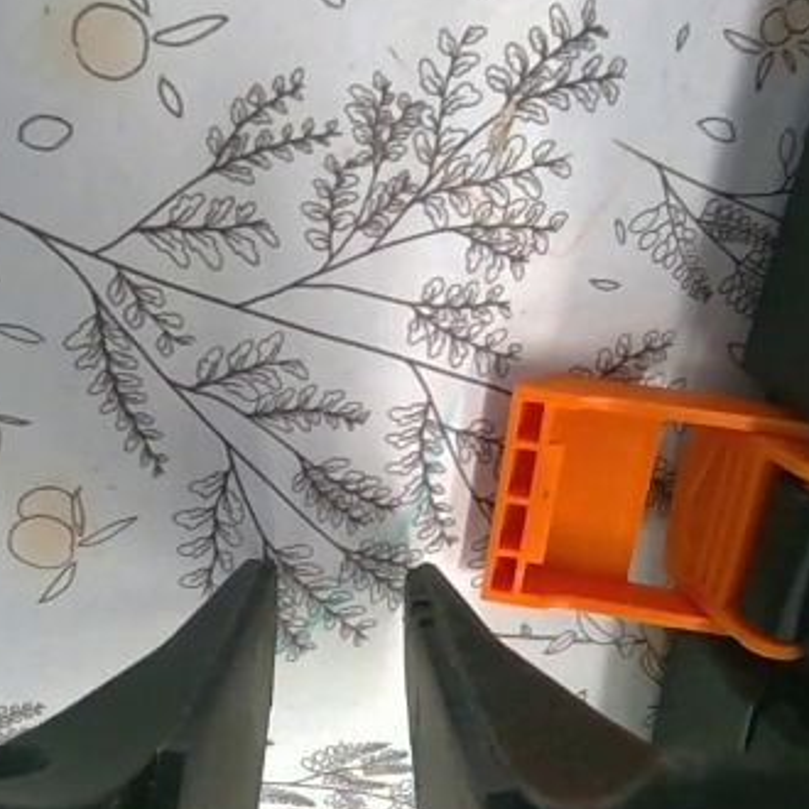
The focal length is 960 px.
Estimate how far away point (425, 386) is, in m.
0.14
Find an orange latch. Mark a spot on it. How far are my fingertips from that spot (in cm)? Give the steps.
Where the fingertips would meet: pixel (334, 583), depth ≈ 14.9 cm
Orange latch: pixel (584, 437), depth ≈ 14.7 cm
Forward = object depth − fingertip depth = 14.7 − 14.9 = -0.2 cm
Right of the fingertips ≈ 3.9 cm
Down from the fingertips ≈ -2.3 cm
Straight-line distance = √(forward² + right² + down²) = √((-0.2)² + 3.9² + (-2.3)²) = 4.5 cm
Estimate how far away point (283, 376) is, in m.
0.14
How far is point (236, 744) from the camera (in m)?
0.10
